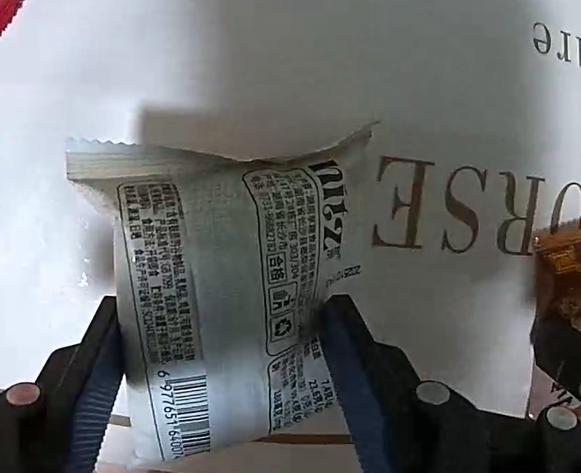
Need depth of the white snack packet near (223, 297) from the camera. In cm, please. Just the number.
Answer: 11
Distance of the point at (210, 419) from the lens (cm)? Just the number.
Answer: 11
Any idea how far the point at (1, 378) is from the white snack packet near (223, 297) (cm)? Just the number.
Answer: 10
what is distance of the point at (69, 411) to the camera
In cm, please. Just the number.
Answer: 7
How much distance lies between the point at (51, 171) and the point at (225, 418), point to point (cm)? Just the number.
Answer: 9
